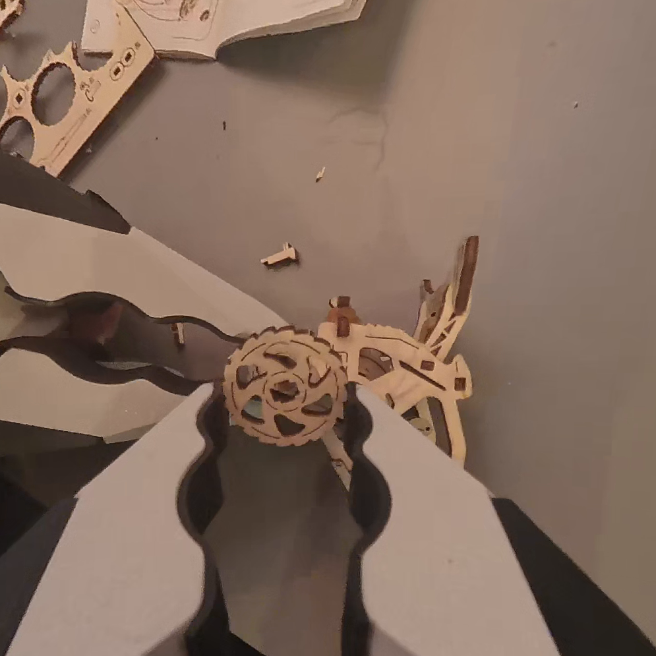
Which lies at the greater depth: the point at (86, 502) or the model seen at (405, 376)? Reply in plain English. Ranking the point at (86, 502) and the model seen at (405, 376) by depth, the farther comes out as the model seen at (405, 376).
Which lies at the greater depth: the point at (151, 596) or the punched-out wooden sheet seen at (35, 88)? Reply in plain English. Ranking the point at (151, 596) and the punched-out wooden sheet seen at (35, 88) by depth, the farther comes out as the punched-out wooden sheet seen at (35, 88).
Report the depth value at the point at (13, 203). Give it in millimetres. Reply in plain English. The point at (13, 203) sits 159 millimetres from the camera.
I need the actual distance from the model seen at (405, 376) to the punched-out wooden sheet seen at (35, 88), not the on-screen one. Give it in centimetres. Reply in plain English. The Euclidean distance from the model seen at (405, 376) to the punched-out wooden sheet seen at (35, 88) measures 27.8 centimetres.
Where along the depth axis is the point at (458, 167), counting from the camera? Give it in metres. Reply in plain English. The depth of the point at (458, 167) is 0.228 metres.
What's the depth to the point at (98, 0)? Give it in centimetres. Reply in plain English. The depth of the point at (98, 0) is 31.1 centimetres.
